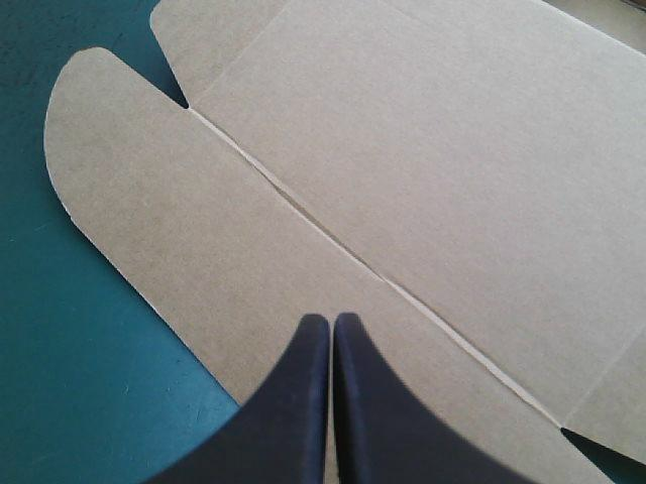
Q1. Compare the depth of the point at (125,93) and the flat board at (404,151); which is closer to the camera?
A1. the flat board at (404,151)

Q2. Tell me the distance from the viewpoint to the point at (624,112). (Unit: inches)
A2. 11 inches

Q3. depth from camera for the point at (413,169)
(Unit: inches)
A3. 12 inches

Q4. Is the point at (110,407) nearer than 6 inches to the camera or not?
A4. nope

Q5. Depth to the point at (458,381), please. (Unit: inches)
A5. 10 inches

